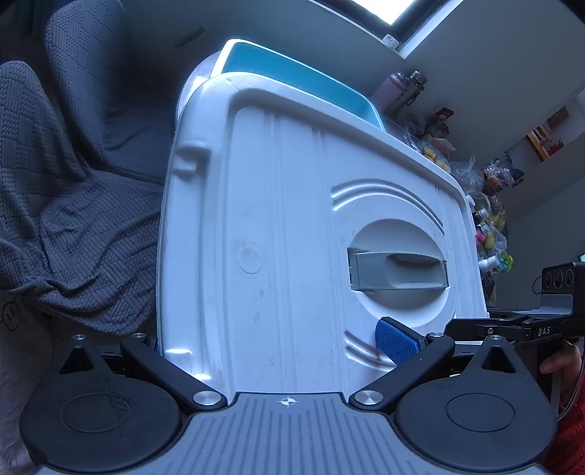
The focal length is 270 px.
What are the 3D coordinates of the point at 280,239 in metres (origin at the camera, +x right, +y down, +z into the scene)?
(-0.004, -0.007, 0.134)

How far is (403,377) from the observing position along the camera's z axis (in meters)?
0.070

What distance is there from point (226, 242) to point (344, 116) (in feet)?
0.393

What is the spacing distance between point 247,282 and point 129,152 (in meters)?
0.825

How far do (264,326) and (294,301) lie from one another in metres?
0.020

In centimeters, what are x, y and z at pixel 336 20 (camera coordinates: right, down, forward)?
(17.1, -85.7, 72.0)

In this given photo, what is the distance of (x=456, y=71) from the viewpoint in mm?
815

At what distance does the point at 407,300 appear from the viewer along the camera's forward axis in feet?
0.558

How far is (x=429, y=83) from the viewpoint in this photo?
2.956ft

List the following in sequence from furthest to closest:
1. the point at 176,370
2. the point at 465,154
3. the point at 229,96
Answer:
the point at 465,154 → the point at 229,96 → the point at 176,370

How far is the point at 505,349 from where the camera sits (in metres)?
0.071

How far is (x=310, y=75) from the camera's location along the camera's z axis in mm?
453

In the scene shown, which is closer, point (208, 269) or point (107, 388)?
point (107, 388)

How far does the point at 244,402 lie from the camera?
6.1 centimetres

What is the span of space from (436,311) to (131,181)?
795 millimetres

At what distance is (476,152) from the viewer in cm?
118.0

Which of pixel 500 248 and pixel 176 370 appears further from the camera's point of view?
pixel 500 248

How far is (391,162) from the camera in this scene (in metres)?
0.192

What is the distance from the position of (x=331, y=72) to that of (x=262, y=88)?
3.360 feet

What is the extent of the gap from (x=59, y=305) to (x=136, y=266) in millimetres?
227

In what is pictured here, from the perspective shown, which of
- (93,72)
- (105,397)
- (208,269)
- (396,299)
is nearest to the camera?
(105,397)

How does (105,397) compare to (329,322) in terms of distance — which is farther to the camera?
(329,322)

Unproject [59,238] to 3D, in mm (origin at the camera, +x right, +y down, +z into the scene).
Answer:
(-577, -42, 510)
